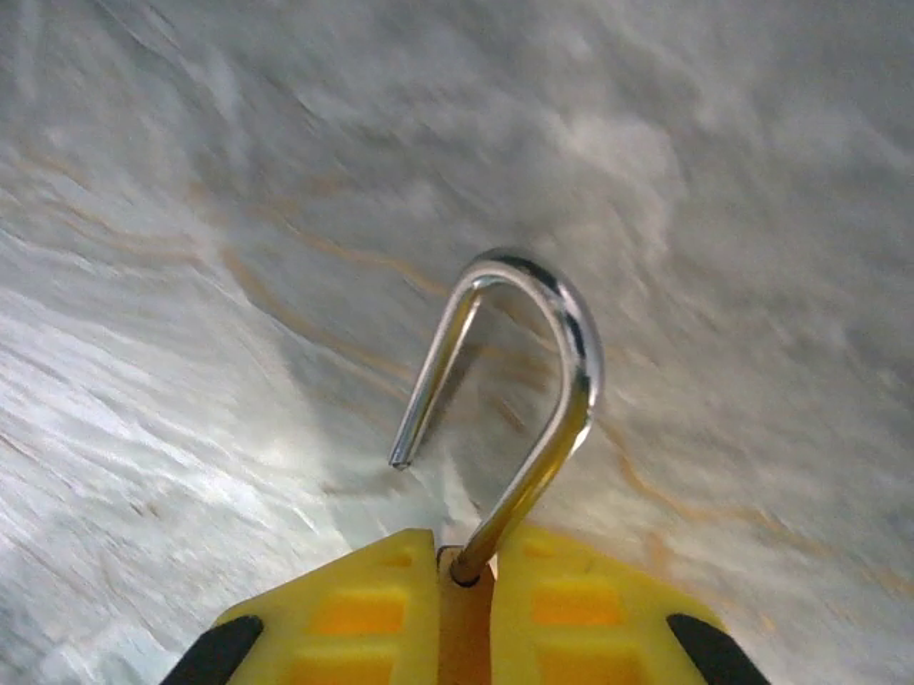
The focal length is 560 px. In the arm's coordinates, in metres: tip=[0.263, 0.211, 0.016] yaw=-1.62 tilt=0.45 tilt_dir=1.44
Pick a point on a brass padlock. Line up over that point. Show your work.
Brass padlock: at (463, 628)
Spot straight below the gripper: (465, 554)
Error right in the image ≈ 0.007 m
Error up in the image ≈ 0.003 m
Image right, in the arm's axes = (cos(yaw), sin(yaw)) = (cos(-1.62), sin(-1.62)) = (-0.049, -0.999)
Image up, in the arm's axes = (-sin(yaw), cos(yaw)) = (0.999, -0.049)
Move = error right × image right + error up × image up = 0.007 × (-0.049, -0.999) + 0.003 × (0.999, -0.049) = (0.003, -0.007) m
New position = tip + move = (0.263, 0.211) + (0.003, -0.007) = (0.266, 0.204) m
Length of the move = √(0.003² + (-0.007)²) = 0.008 m
Lined up before moving (within 0.02 m)? 0.008 < 0.02, so yes
